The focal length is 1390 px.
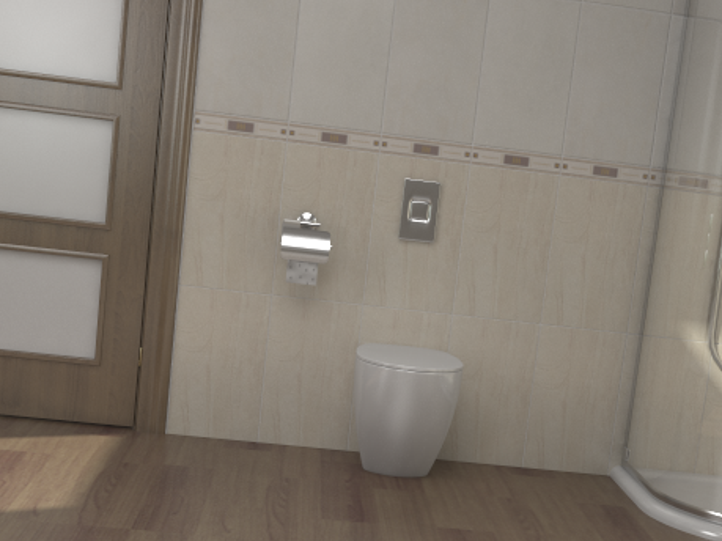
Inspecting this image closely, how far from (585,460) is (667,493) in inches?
22.7

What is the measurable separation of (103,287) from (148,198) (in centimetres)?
33

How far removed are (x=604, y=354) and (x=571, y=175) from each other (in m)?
0.62

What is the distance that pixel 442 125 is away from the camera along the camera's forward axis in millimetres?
4648

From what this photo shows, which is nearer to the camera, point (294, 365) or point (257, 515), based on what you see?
point (257, 515)

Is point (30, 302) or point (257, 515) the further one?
point (30, 302)

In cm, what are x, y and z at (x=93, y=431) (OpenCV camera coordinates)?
(-87, 53, 462)

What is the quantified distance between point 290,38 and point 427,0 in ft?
1.51

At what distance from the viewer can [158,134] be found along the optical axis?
4649mm

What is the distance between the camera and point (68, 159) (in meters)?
4.65

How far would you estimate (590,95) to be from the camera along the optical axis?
183 inches

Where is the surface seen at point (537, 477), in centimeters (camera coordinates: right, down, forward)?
(59, 69, 462)

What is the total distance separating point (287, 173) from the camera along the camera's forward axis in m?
4.64

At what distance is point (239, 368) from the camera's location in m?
4.69

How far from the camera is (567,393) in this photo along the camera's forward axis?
4734mm

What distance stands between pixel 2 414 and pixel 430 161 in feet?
5.44

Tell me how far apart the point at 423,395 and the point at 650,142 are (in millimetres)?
1212

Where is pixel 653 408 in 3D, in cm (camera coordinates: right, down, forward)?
(94, 44, 442)

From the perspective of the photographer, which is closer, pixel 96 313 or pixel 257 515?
pixel 257 515

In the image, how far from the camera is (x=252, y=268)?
4.67 metres

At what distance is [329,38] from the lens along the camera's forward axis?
4.62 metres
